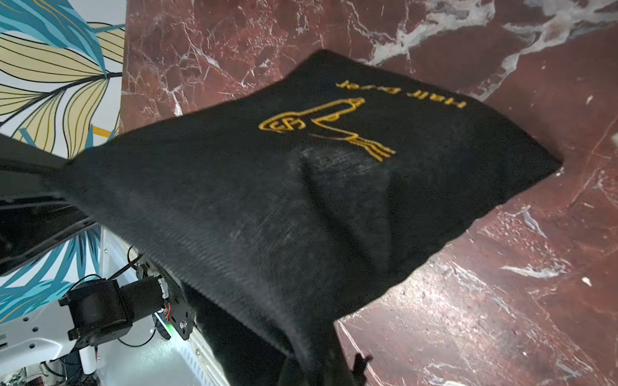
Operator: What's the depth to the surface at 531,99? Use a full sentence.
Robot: The distance between the lens and the surface at 531,99 is 18.3 cm.
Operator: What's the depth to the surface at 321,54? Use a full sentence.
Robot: The distance between the lens and the surface at 321,54 is 27.4 cm.
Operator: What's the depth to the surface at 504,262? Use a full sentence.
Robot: The distance between the lens and the surface at 504,262 is 20.7 cm.
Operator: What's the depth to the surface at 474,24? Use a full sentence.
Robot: The distance between the lens and the surface at 474,24 is 19.7 cm.
